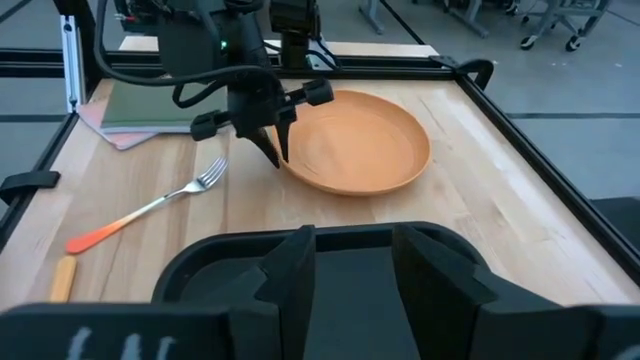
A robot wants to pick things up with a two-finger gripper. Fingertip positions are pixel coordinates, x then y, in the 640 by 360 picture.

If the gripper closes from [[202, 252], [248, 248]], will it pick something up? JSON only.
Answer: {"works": false, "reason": "too_narrow"}

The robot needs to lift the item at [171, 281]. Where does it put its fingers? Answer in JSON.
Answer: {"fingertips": [[202, 234], [224, 274]]}

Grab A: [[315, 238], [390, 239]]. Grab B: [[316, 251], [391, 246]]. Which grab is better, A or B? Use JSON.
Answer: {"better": "A", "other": "slips"}

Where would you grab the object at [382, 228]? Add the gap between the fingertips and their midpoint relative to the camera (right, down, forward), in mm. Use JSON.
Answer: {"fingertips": [[348, 221], [352, 255]], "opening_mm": 48, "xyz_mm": [34, 68, 384]}

